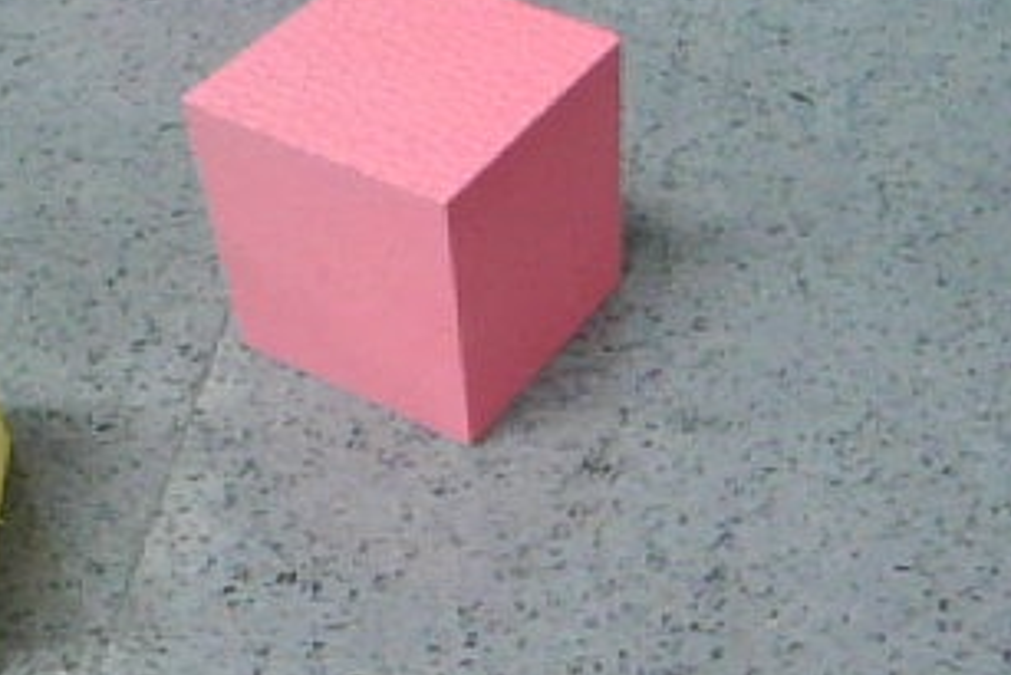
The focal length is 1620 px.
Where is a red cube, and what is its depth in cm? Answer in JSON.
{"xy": [406, 149], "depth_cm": 29.0}
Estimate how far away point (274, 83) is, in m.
0.304
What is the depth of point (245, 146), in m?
0.299
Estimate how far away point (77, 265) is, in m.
0.365
